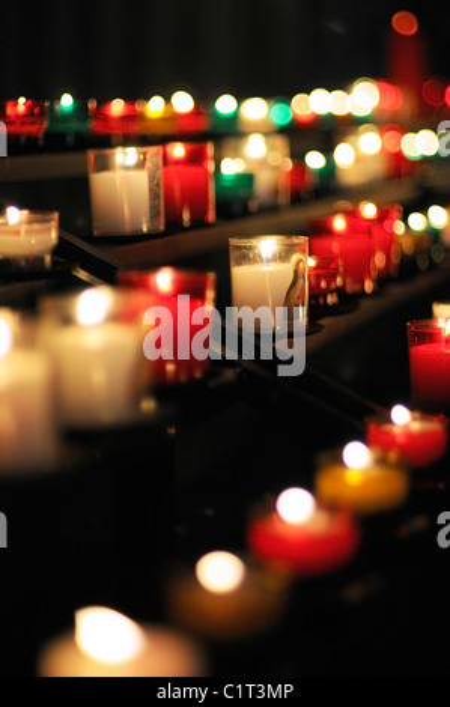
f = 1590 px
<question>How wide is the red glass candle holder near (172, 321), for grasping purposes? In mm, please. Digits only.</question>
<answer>62</answer>
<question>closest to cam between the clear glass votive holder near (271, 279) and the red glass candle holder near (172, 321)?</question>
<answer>red glass candle holder</answer>
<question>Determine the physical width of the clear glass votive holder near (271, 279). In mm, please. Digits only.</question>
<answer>55</answer>
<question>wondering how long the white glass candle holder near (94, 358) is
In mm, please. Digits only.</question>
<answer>67</answer>
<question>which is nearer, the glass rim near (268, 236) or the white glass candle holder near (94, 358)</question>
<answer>white glass candle holder</answer>
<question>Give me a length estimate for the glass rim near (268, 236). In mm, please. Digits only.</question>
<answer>54</answer>
